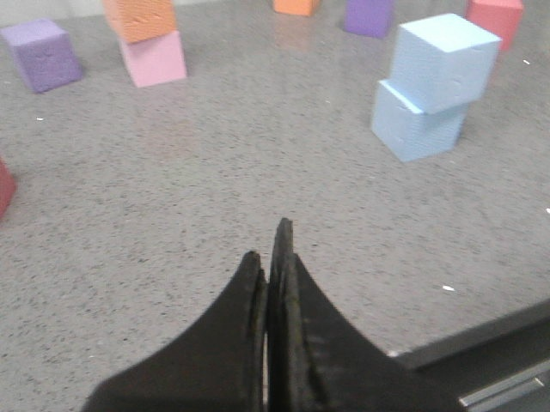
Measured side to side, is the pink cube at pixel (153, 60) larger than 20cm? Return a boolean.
False
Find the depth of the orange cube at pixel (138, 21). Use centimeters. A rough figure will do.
46
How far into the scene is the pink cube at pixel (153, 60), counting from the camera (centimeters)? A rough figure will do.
50
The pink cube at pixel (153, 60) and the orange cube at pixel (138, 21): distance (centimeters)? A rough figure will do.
5
